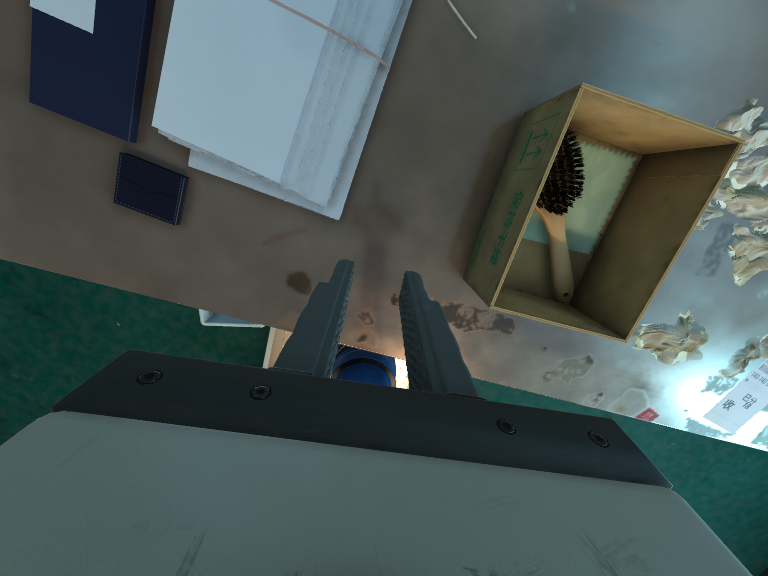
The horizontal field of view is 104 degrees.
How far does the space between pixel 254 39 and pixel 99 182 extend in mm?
259

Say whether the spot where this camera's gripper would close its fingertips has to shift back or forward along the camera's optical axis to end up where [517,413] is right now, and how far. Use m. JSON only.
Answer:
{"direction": "back", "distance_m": 0.130}

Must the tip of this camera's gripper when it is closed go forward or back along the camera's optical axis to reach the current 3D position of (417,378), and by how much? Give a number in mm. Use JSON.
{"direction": "back", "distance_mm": 89}

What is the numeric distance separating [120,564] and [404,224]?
37.9cm

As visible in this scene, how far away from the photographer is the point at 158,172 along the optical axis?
358mm

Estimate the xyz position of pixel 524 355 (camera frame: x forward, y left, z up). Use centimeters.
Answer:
(45.9, -21.4, -10.3)

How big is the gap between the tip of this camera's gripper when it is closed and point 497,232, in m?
0.198

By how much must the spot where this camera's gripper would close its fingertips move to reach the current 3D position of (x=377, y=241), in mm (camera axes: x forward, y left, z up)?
(192, 4, 57)

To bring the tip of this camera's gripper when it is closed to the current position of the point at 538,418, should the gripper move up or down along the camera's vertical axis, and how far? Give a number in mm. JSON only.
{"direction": "down", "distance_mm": 38}

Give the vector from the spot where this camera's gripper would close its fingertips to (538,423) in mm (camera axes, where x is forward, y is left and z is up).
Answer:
(-132, -44, -38)

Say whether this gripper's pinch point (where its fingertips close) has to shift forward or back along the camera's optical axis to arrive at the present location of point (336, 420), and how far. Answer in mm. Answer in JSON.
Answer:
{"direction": "back", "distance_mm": 143}

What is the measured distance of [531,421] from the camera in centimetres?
7.6

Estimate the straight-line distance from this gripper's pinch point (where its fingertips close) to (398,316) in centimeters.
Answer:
23.3

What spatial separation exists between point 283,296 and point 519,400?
141.2 cm

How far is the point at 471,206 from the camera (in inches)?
15.27

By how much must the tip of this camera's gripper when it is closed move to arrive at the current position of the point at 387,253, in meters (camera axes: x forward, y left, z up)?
(0.197, -0.009, 0.042)

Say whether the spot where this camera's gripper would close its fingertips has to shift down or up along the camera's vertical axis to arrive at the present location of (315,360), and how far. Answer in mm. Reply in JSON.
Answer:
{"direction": "down", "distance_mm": 28}

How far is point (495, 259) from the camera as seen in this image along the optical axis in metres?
0.330

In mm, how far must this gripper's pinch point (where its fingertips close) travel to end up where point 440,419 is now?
143

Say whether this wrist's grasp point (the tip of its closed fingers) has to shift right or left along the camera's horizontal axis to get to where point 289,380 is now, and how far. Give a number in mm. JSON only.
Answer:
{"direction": "left", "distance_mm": 18}
